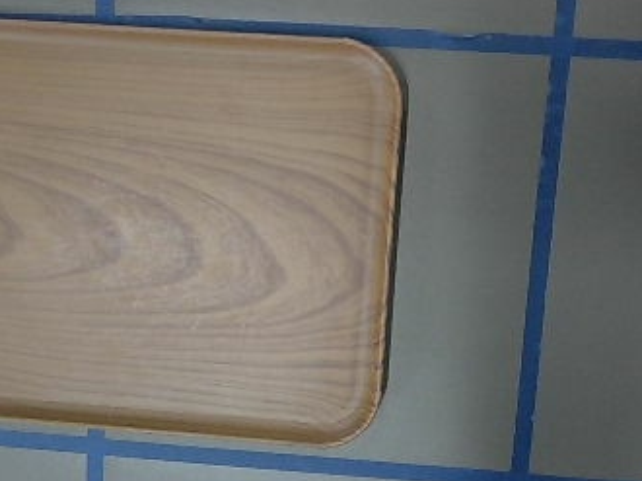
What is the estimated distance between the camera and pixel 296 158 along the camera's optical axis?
491 mm

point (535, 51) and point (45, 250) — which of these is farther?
point (45, 250)

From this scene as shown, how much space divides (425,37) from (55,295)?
0.250 m

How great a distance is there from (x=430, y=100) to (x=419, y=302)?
0.111 m

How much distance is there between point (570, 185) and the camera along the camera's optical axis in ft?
1.591

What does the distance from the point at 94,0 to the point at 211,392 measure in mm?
226

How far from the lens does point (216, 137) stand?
49.2 cm

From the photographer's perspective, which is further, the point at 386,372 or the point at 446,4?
the point at 386,372

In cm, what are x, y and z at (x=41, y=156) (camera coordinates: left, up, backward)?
(15.5, 4.6, -49.9)

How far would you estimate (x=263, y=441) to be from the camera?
1.696 feet

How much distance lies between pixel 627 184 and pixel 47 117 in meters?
0.316

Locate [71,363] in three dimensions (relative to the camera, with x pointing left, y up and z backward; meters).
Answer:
(0.144, -0.070, -0.518)

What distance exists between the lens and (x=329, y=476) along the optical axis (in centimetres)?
51.9

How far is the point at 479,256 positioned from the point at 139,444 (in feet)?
0.734

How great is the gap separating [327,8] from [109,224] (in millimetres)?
169

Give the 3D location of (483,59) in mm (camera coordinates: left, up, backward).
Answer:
(-86, 96, -477)

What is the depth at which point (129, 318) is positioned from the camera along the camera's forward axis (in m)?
0.511

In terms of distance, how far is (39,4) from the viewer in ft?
1.600

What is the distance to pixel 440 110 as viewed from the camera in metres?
0.483

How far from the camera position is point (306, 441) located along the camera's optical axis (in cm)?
51.5
